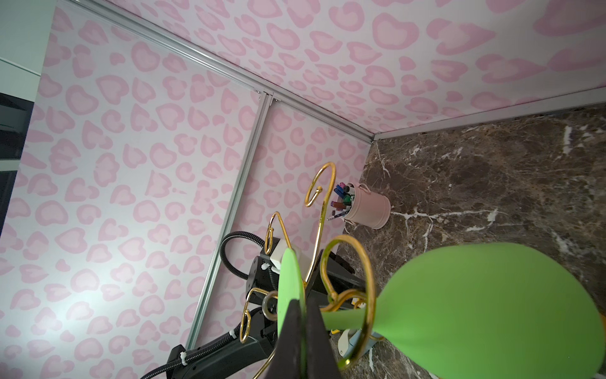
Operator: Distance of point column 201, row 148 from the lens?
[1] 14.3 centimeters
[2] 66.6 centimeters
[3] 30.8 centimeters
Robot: 2
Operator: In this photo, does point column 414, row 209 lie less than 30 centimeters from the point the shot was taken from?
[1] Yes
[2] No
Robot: 2
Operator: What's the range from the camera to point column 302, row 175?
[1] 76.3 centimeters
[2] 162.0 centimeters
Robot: 1
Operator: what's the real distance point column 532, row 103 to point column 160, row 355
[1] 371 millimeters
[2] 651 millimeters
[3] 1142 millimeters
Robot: 3
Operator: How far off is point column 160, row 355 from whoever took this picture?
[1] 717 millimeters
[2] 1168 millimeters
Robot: 1
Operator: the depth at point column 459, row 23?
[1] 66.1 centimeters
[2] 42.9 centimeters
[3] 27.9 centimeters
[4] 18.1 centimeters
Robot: 3
